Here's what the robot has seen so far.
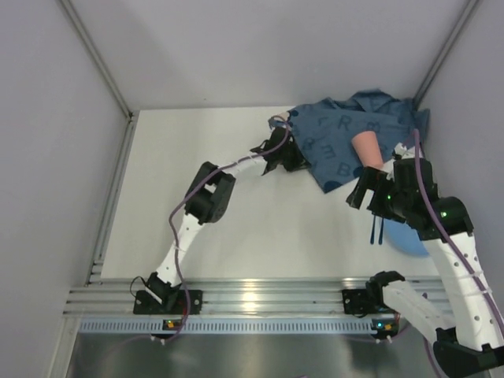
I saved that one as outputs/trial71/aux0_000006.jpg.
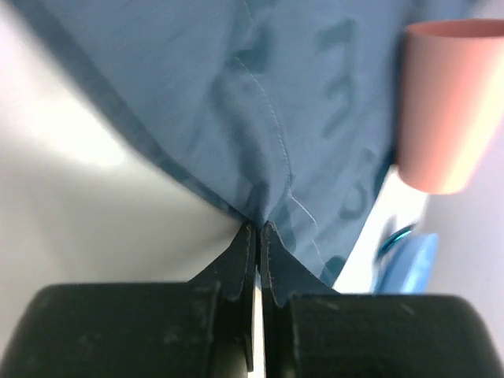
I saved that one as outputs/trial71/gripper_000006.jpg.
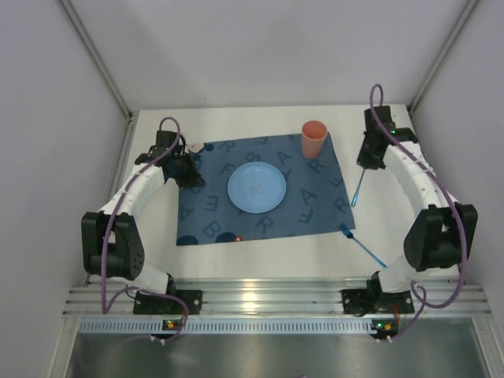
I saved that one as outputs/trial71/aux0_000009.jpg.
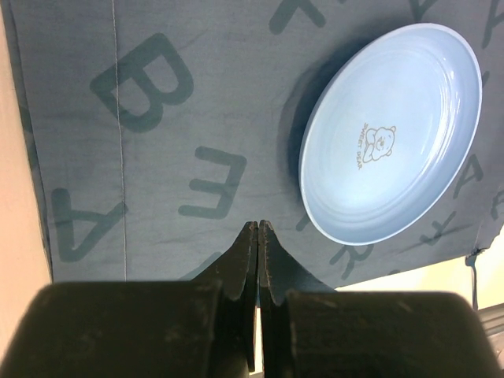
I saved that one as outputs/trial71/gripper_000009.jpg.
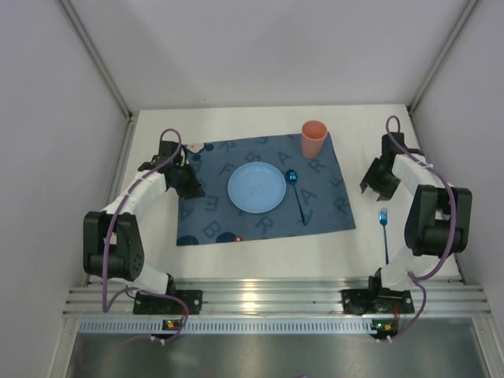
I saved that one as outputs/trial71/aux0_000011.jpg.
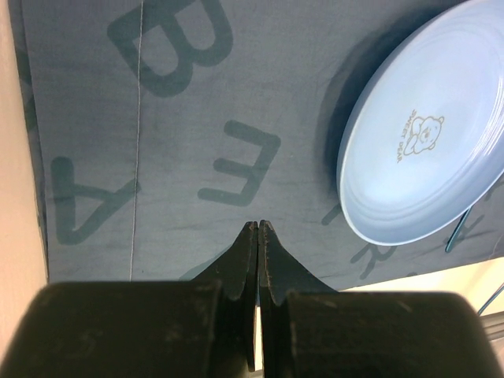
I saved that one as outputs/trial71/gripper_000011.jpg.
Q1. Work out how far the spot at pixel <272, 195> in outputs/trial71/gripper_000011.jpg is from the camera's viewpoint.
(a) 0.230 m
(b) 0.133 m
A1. a

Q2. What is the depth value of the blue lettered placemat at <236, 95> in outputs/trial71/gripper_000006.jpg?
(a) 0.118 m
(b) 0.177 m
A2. a

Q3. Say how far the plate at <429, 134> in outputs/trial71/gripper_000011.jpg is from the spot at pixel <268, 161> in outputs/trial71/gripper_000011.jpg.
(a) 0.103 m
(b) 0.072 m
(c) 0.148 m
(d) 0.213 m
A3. c

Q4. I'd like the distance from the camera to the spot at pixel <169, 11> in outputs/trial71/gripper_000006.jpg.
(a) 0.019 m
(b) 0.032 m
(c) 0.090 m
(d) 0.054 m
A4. c

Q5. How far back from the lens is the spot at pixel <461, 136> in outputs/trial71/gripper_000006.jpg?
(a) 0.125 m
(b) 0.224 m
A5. b

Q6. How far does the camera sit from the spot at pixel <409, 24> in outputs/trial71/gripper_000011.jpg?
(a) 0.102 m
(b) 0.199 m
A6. b

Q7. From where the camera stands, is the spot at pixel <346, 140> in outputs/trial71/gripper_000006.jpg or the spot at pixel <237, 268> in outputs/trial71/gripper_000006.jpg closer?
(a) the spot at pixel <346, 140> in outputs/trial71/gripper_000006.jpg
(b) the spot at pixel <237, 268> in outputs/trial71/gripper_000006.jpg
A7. b

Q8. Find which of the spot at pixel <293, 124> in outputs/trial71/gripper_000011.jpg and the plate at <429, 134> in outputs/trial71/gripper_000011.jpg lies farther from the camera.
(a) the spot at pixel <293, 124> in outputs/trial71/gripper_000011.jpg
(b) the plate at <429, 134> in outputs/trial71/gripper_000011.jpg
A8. b

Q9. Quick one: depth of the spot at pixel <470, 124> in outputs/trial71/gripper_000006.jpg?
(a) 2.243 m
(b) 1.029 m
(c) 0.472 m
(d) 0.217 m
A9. d

